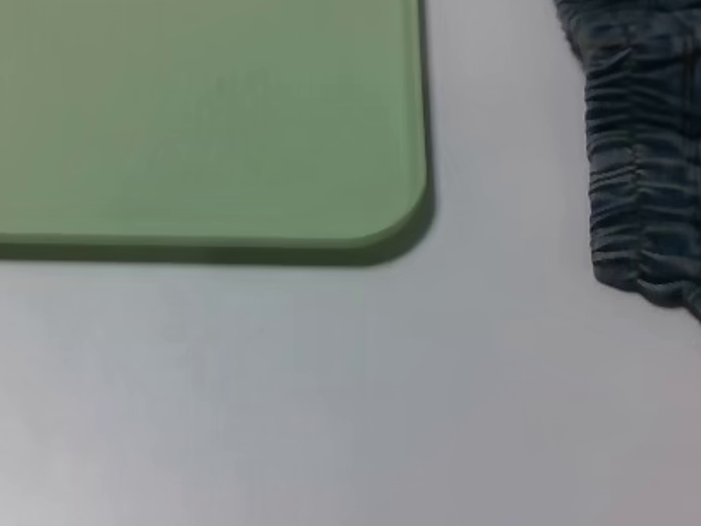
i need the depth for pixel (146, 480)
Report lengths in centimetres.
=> Its depth is about 34.6 cm.
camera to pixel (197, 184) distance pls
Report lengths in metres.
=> Roughly 0.405 m.
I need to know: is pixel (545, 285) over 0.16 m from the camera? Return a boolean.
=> True
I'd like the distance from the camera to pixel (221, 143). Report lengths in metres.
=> It's about 0.415 m away.
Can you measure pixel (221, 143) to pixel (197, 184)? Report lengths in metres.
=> Estimated: 0.022 m.
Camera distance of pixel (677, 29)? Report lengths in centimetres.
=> About 44.2 cm.
